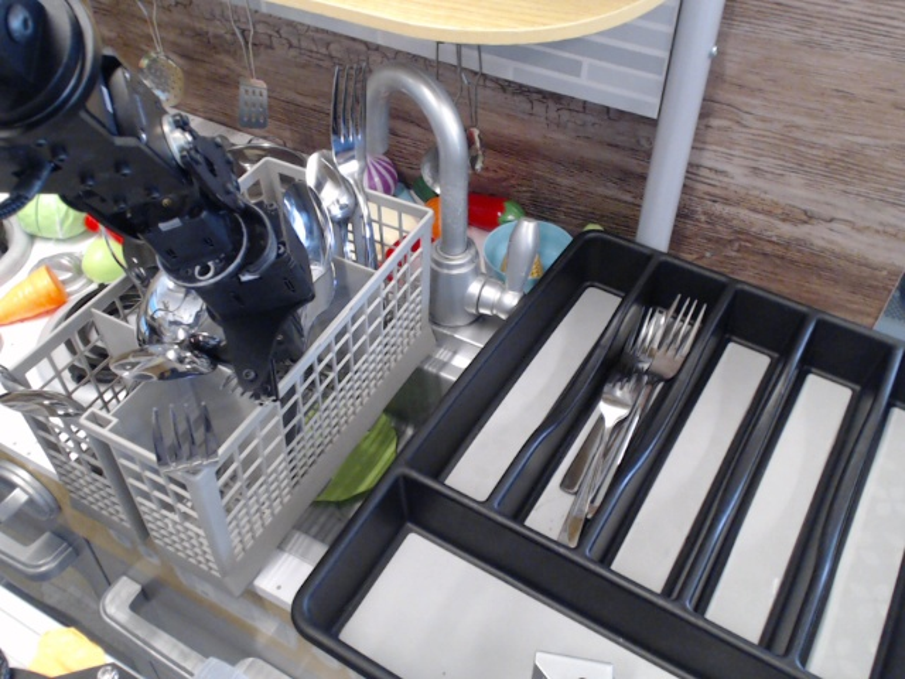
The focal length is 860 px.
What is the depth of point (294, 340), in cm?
43.9
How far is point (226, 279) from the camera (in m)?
0.365
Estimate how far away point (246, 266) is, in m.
0.367
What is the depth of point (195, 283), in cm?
36.1
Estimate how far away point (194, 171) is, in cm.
30.6
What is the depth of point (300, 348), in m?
0.451
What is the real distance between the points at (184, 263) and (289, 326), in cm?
8.3
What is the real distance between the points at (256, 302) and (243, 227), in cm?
4.1
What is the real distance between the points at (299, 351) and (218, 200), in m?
0.132
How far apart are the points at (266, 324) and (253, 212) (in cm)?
5.5
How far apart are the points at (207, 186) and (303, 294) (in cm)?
9.2
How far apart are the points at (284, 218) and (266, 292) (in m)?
0.035
